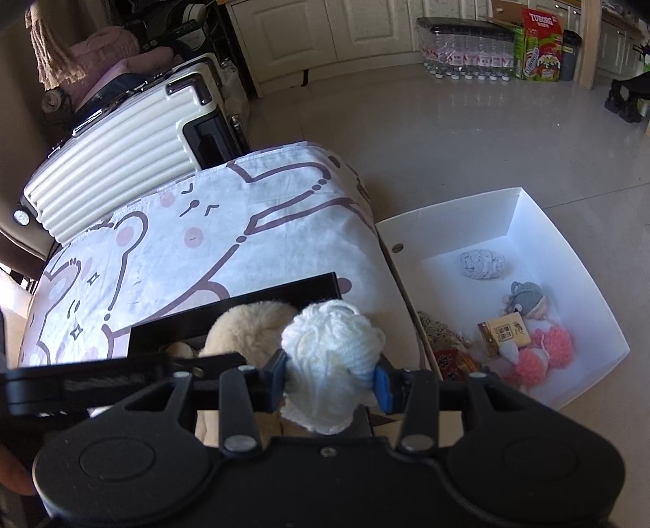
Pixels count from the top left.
Please identify which of point <472, 138> and point <276, 109> is nearest the camera. Use a full sentence.
From the camera's viewpoint, the closer of point <472, 138> and point <276, 109> is point <472, 138>.
Work out how much farther point <394, 47> lies from the camera than point <198, 236> does. A rough figure will do. Use a full sentence.
How much farther point <394, 47> is than point <198, 236> from the camera: 62 cm.
Quick one: depth of point <475, 362>? A rough figure will do. Use a full sentence.
From where the picture was taken, point <475, 362> is about 32 cm away.
How far away does point <332, 118> sit from the point where this was shot? A rough figure will do. Use a full sentence.
The distance from the camera to point <332, 118> is 84 cm.
Is point <266, 91> out past 46 cm from the camera?
Yes.
Length of the straight line joining point <394, 47> and point <198, 236>? A rough figure will do. Use a full sentence.
The 3D distance between point <394, 47> and point <198, 236> comes to 122 cm.
